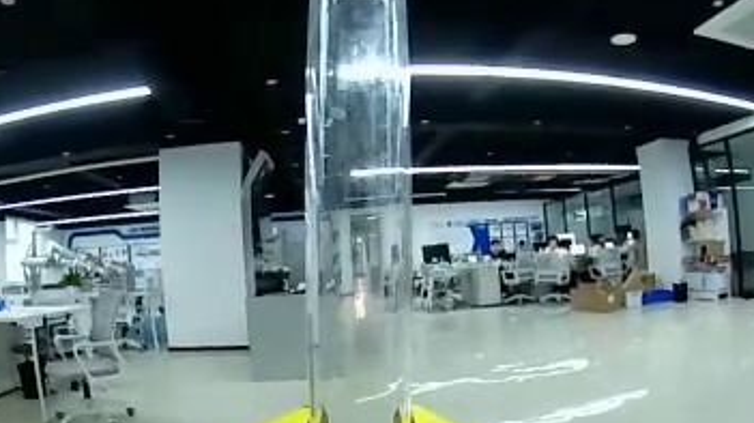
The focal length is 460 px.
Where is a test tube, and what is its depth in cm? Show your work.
Location: (355, 286)
Edges: (310, 327), (407, 327)
Size in pixels = 407 - 310 = 97 px
Physical size ≈ 2.0 cm
Distance from the camera = focal length · physical size / size in pixels = 460 · 2.0 / 97 = 9.5 cm
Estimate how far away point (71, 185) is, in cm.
510.0
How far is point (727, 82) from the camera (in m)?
3.63
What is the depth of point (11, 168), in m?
4.43
